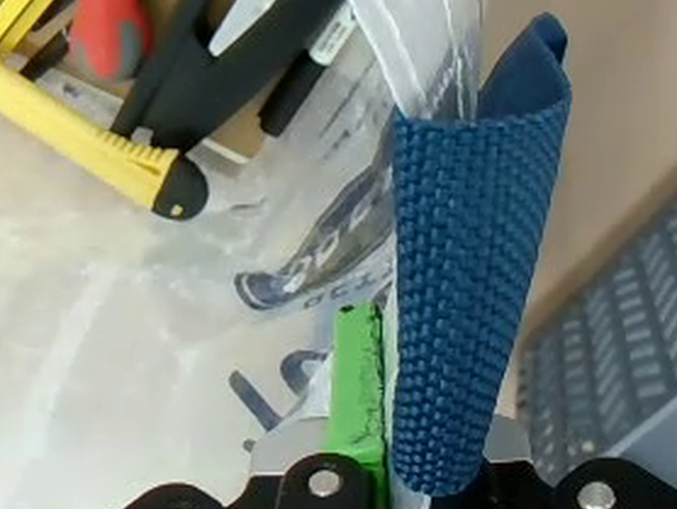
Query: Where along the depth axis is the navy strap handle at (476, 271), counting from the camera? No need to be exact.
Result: about 87mm
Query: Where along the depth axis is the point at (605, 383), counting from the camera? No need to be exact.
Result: about 335mm
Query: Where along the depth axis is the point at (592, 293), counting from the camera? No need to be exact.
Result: about 399mm
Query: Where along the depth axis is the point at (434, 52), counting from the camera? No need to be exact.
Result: about 89mm
